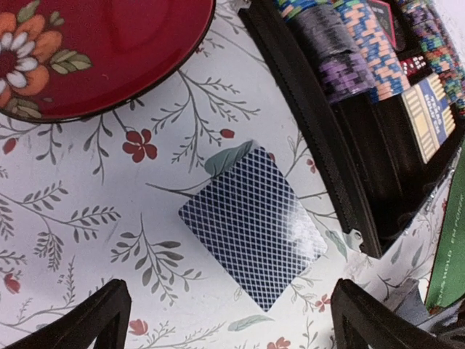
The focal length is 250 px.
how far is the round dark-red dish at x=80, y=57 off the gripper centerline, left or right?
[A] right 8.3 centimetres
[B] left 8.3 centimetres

[B]

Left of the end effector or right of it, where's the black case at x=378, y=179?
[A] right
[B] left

[A]

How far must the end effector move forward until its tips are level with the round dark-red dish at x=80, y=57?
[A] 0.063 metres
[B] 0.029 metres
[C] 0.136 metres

[A]

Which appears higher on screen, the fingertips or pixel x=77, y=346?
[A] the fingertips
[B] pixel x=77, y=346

[A]

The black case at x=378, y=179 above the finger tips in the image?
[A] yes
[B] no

[A]

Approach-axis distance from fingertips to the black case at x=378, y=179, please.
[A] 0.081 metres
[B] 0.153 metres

[A]

